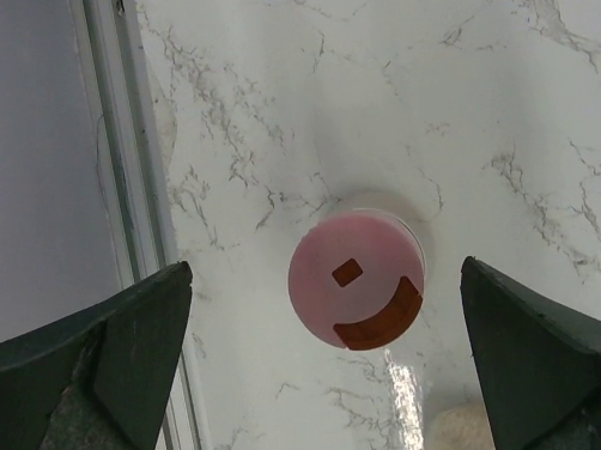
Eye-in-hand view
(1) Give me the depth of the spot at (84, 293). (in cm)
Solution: 31.0 centimeters
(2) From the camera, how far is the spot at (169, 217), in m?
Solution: 0.299 meters
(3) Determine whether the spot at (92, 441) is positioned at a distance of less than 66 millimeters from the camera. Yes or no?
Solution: no
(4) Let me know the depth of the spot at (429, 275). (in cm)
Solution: 25.6 centimeters
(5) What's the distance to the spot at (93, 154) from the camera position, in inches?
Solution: 13.4 inches
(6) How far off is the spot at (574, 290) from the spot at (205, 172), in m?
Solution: 0.216 meters
